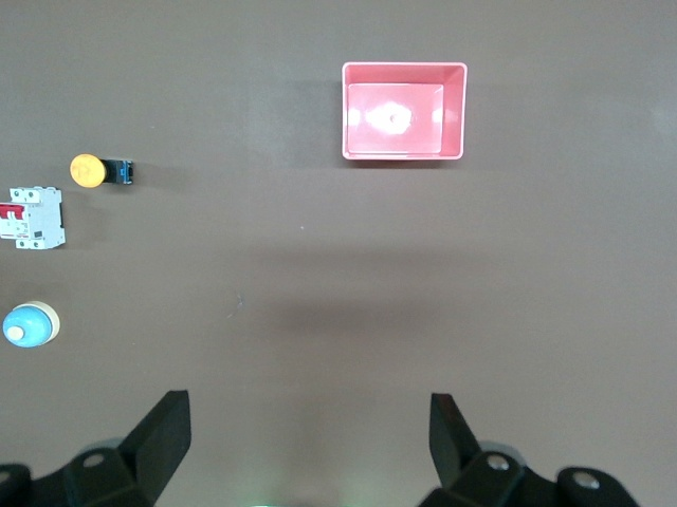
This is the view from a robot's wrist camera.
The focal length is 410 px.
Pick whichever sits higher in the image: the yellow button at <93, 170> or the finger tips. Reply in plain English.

In the image, the yellow button at <93, 170> appears higher than the finger tips.

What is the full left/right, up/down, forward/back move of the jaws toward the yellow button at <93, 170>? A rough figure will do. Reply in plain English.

To land the fingertips on the yellow button at <93, 170>, translate the gripper 28 centimeters left, 12 centimeters up and 33 centimeters forward.

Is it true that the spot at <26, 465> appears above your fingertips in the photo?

No.

